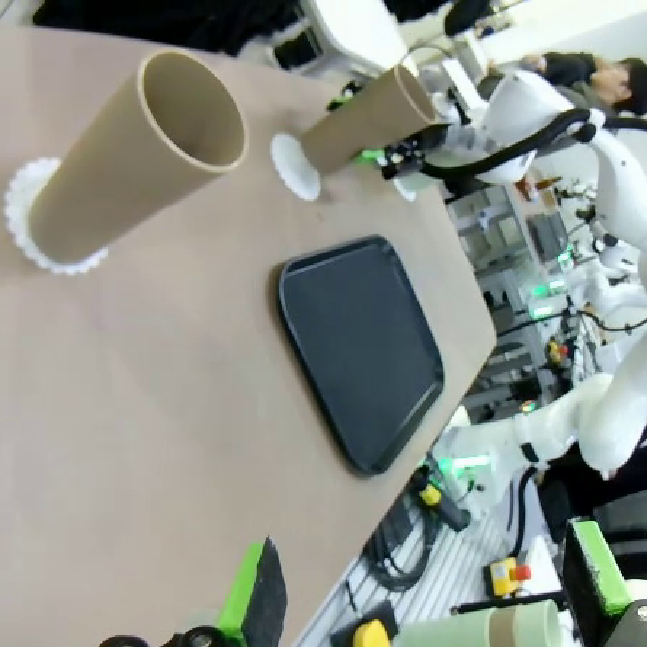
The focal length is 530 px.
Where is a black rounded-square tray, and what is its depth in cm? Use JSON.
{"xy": [362, 351], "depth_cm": 63.9}
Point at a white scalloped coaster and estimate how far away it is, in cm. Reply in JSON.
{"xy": [19, 218], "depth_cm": 31.7}
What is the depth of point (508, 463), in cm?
103.6
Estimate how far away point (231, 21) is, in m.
0.66
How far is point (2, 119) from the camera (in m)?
0.31
